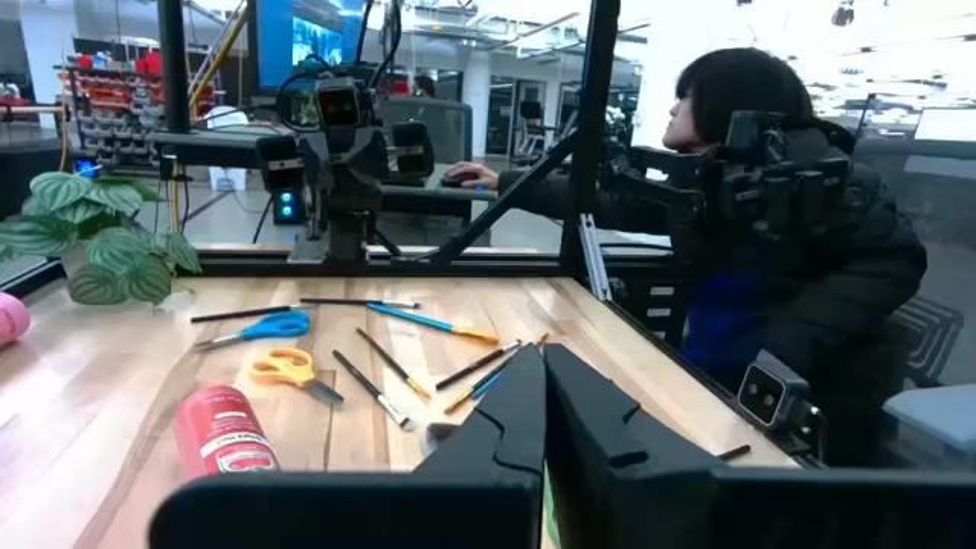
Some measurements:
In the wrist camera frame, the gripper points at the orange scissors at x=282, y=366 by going down.
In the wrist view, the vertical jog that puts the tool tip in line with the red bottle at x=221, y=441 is 0.134 metres down.
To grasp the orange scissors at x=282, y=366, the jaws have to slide left.
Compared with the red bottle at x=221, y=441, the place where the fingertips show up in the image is higher.
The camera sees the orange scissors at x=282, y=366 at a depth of 0.462 metres.
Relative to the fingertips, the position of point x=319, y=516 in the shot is lower.
